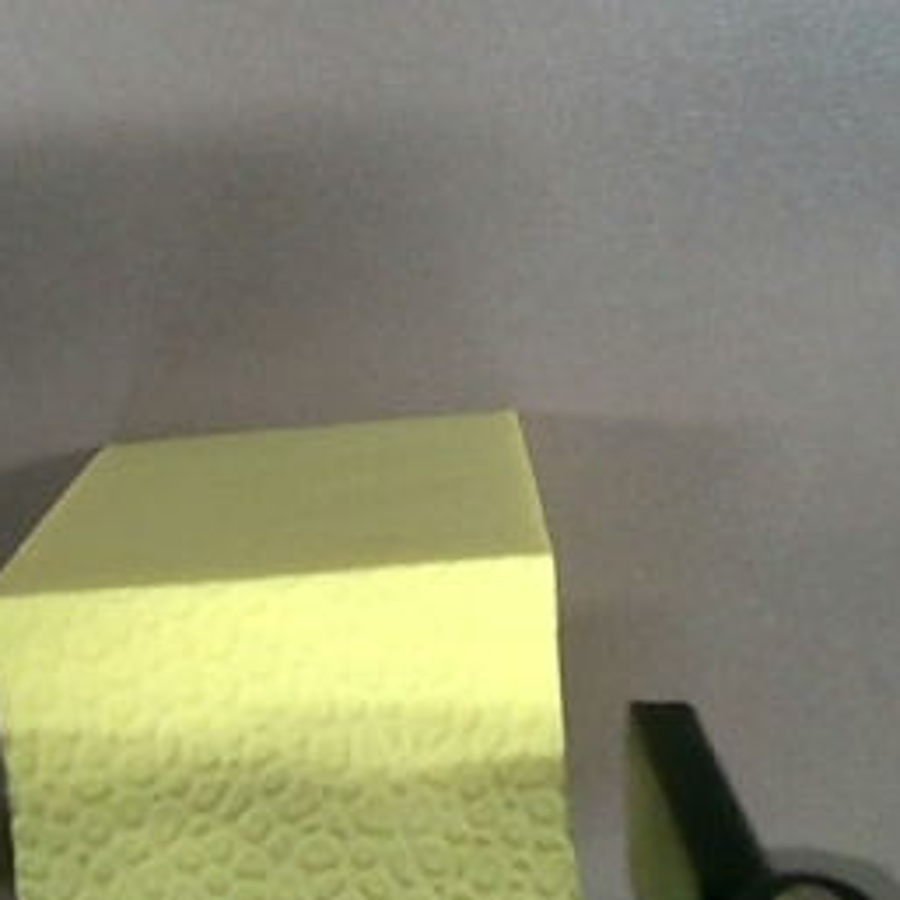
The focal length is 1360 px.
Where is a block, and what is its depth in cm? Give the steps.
Pixel: (274, 646)
Edge pixels: (9, 796), (561, 749)
Span in the image = sqrt((561 - 9)**2 + (796 - 749)**2) = 554 px
True span ~ 5.5 cm
Distance from the camera = focal length * true span / span in the image = 1360 * 5.5 / 554 = 13.5 cm
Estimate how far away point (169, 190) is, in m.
0.19
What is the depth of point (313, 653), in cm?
13.4
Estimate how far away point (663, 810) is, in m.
0.13
